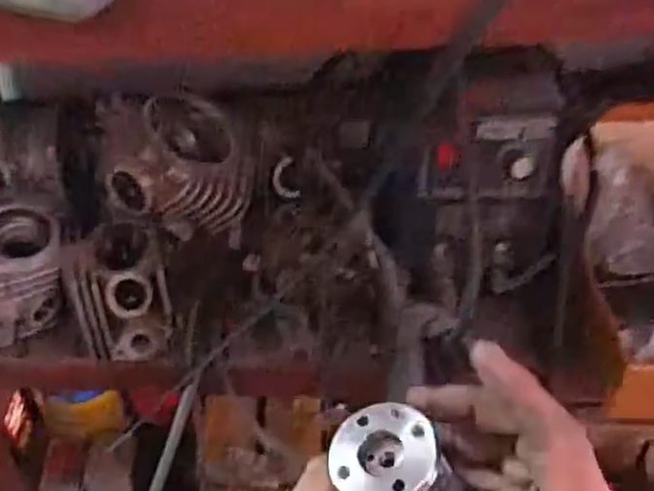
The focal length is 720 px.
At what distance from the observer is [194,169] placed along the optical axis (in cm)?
73.5

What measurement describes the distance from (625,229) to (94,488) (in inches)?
28.30

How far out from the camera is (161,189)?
715mm

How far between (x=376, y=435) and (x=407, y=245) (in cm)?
44.6

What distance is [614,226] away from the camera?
710mm

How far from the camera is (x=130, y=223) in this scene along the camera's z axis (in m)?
0.726

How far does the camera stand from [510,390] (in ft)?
0.889

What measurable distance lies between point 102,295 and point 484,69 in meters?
0.372

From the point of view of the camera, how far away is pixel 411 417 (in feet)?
0.907

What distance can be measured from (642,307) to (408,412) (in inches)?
18.28

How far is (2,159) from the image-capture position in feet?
2.453

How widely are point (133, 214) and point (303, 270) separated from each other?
0.192 meters

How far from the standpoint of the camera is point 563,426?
0.265 m

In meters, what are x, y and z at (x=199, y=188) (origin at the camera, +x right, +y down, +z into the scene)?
(-0.131, -0.052, 0.726)

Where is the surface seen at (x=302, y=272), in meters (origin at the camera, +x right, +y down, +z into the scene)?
(-0.026, 0.029, 0.662)

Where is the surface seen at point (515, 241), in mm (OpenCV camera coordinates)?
(170, 4, 707)

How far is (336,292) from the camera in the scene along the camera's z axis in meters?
0.661
